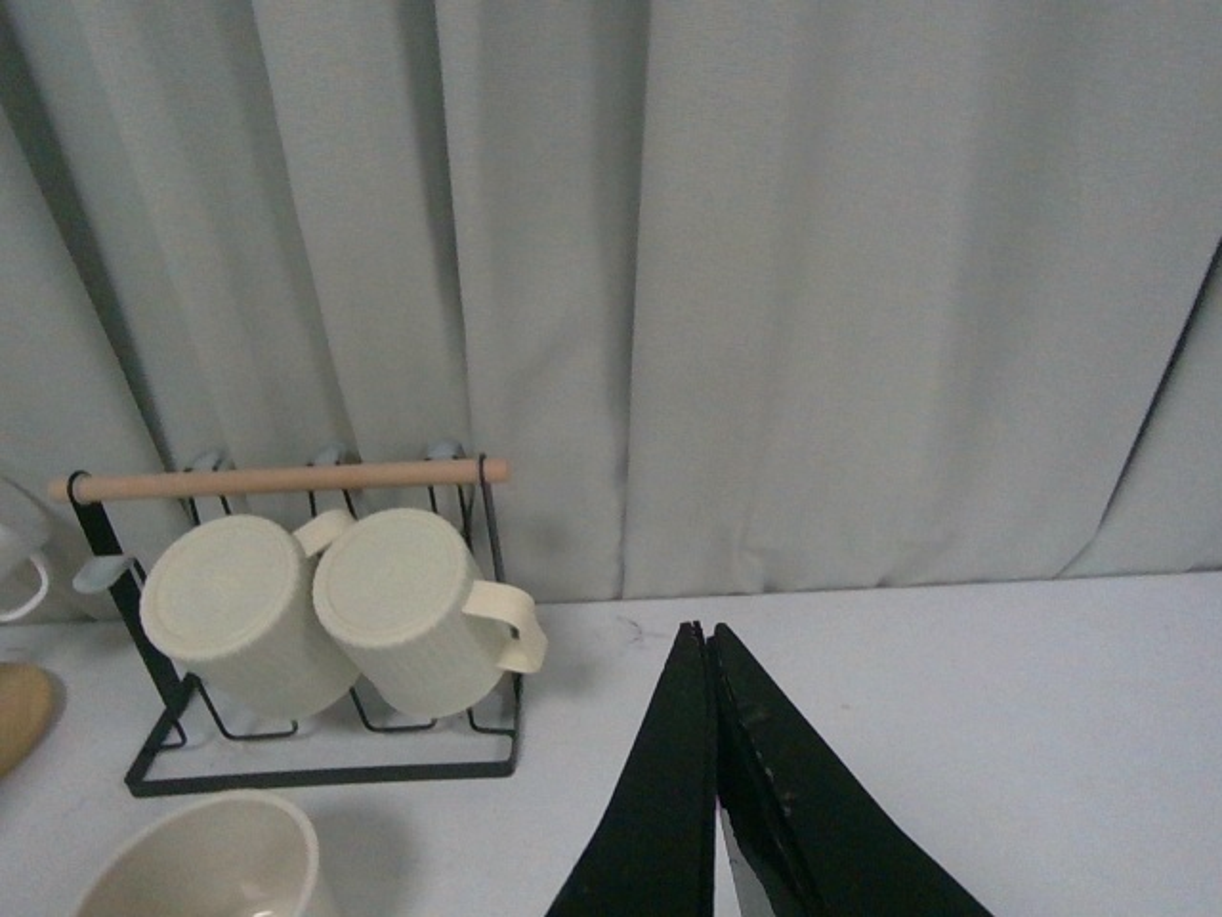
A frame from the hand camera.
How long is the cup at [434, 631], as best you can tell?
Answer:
Maybe 114 millimeters.
